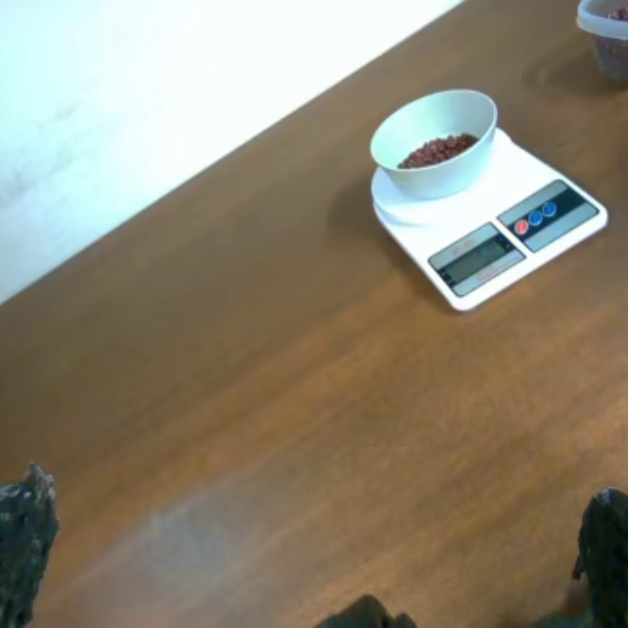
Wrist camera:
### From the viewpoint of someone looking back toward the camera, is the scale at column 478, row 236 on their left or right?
left

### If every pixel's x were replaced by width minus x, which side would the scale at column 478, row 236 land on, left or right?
left

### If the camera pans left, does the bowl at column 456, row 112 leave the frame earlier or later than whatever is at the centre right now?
earlier

